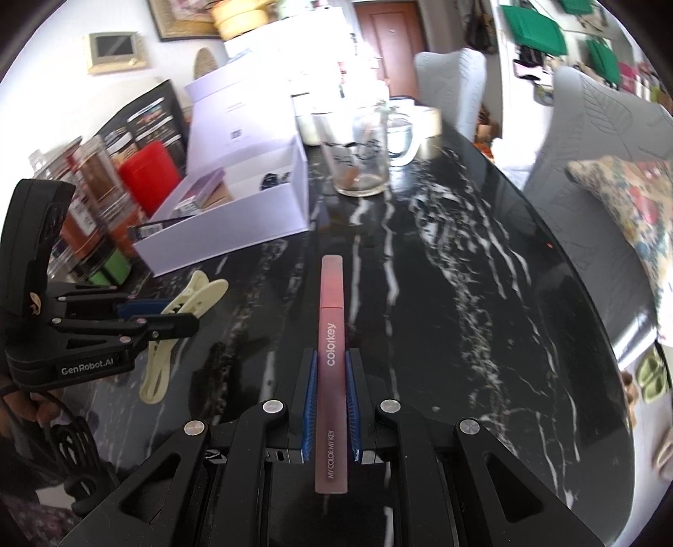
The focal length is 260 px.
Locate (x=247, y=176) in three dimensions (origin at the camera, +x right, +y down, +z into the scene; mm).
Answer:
(-153, -204, 426)

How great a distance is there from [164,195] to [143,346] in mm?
355

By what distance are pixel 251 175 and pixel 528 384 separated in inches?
19.21

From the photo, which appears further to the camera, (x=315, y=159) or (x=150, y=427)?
(x=315, y=159)

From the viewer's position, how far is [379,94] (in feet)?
1.32

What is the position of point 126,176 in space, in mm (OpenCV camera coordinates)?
(-347, -188, 309)

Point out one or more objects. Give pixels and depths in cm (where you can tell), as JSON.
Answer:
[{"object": "pink lip-gloss tube", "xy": [332, 328], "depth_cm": 12.9}, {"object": "box", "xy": [252, 210], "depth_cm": 25.0}, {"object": "glass mug", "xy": [358, 152]}, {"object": "floral cushion", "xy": [622, 197]}]

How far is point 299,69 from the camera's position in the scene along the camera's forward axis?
40.8 cm

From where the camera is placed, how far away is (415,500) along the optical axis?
39mm

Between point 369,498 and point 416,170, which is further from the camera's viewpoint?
point 416,170

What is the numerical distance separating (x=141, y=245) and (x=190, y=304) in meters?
0.17

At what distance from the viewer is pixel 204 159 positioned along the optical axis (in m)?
0.40

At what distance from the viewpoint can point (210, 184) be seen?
1.035ft

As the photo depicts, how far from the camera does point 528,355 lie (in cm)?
13.0

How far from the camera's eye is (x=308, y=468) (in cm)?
12.3

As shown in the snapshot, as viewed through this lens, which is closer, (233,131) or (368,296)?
(368,296)

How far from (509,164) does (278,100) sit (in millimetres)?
1751

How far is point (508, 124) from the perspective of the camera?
4.131ft
